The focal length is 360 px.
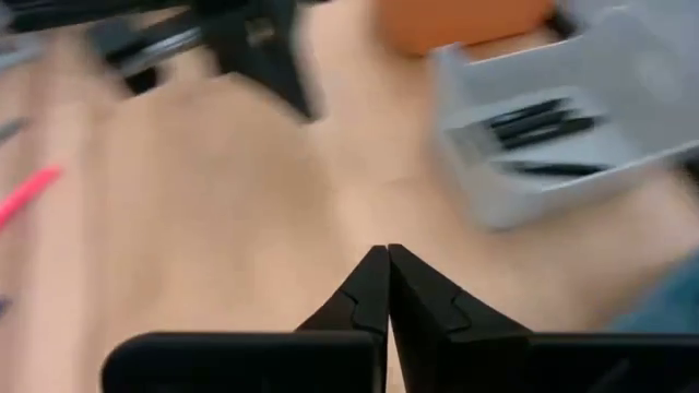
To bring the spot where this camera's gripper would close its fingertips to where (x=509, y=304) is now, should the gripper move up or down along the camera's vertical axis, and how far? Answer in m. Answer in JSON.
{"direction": "down", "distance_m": 0.060}

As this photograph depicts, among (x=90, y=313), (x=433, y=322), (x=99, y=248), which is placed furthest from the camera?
(x=99, y=248)

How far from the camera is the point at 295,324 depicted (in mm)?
249

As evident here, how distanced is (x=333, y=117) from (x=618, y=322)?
28.2 centimetres

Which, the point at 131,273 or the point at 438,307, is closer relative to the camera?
the point at 438,307

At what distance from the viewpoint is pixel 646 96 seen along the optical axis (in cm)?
29.4

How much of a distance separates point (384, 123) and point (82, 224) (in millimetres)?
270

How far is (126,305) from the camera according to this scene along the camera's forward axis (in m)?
0.252

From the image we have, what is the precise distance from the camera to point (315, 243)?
0.278 m

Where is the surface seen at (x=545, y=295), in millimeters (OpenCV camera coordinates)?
(146, 73, 263)

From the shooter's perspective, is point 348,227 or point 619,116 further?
point 619,116

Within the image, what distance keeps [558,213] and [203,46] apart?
290 millimetres

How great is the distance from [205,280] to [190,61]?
0.789ft

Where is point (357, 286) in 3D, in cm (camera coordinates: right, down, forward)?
(0.1, 1.9, 7.5)

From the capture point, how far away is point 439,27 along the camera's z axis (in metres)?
0.348

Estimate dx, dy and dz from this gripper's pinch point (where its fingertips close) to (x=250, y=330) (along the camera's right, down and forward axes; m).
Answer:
(-0.081, 0.074, 0.137)

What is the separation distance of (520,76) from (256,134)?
0.254 m

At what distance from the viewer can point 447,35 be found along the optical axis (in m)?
0.361

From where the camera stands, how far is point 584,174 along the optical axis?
0.306m

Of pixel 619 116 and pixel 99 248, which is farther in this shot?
pixel 619 116

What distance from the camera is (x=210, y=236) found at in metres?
0.279

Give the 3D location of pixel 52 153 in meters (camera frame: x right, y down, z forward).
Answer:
(-0.266, -0.040, 0.312)

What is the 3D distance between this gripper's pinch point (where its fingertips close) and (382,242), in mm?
172

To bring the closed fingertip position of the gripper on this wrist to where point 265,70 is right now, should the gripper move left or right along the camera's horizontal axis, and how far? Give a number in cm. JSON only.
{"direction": "left", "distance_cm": 6.3}

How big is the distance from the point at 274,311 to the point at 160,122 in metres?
0.212

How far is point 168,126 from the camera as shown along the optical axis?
329 millimetres

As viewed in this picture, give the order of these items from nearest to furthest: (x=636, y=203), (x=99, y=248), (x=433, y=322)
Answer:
(x=433, y=322), (x=99, y=248), (x=636, y=203)
